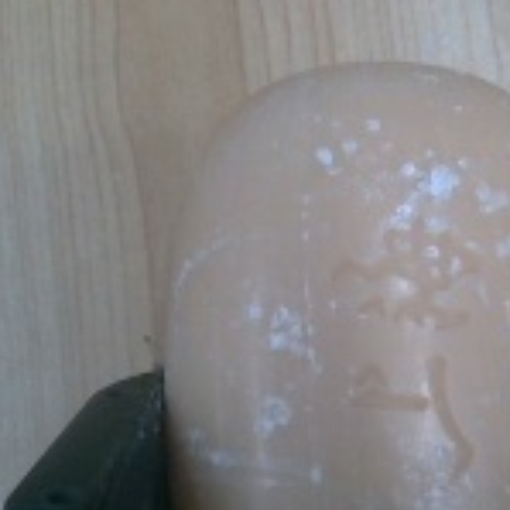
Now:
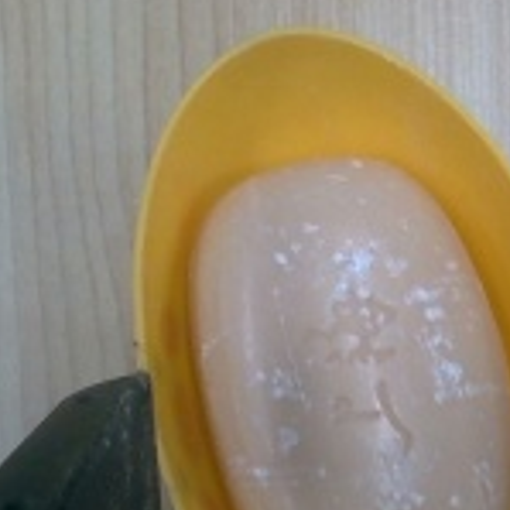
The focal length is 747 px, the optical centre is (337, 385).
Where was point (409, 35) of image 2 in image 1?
out of view
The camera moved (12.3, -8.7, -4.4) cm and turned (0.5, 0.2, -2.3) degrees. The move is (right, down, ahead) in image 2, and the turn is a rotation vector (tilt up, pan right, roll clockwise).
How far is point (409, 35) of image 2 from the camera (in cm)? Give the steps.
In image 1: out of view, so can't triangulate
Estimated depth ≈ 19.7 cm
